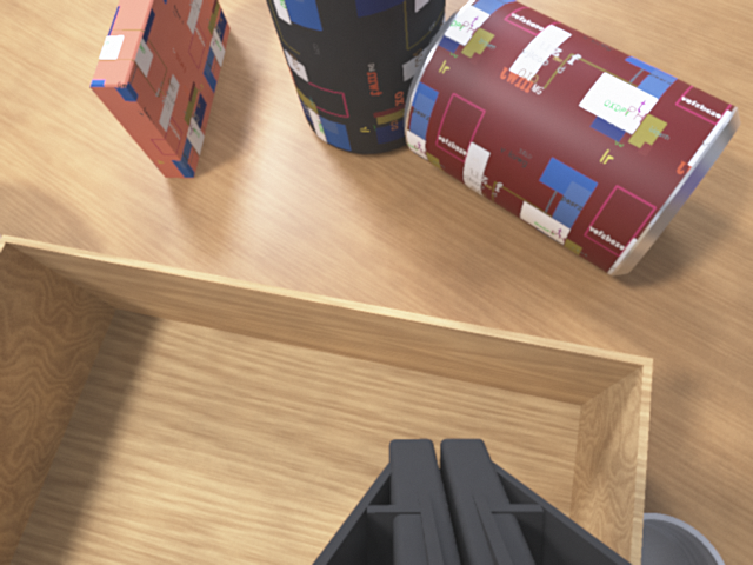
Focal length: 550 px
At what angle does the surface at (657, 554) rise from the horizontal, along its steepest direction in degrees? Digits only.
0
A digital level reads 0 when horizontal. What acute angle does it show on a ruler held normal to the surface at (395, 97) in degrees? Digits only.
0
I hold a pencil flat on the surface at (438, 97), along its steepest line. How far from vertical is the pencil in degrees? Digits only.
38
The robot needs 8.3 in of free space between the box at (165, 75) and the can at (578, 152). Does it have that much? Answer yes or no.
no
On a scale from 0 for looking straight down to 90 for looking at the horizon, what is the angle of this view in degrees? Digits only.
22
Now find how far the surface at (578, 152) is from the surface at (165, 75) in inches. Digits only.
7.2
